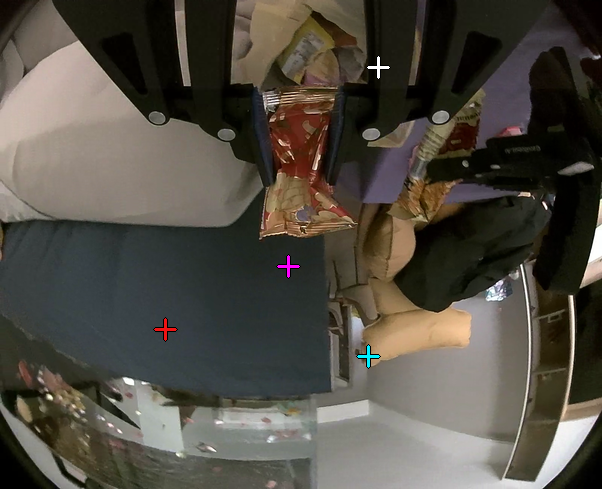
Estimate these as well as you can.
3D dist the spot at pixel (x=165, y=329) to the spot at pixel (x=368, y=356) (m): 0.997
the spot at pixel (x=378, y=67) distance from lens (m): 0.048
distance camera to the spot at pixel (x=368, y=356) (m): 0.999
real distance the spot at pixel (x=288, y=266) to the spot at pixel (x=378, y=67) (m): 0.347
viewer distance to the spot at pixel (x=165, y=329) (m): 0.294
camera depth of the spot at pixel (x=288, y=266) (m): 0.379
